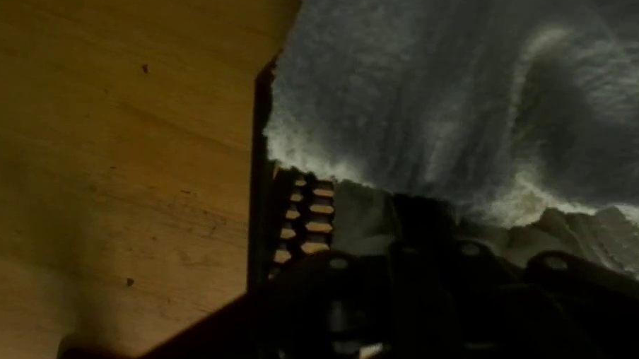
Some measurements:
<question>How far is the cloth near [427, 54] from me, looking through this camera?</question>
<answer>0.129 m.</answer>
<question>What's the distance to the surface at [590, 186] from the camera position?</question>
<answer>0.124 m.</answer>
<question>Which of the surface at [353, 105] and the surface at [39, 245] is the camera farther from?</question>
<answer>The surface at [39, 245].</answer>
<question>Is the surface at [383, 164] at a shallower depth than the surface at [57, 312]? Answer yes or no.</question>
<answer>Yes.</answer>
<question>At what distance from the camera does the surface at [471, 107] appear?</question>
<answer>0.131 m.</answer>
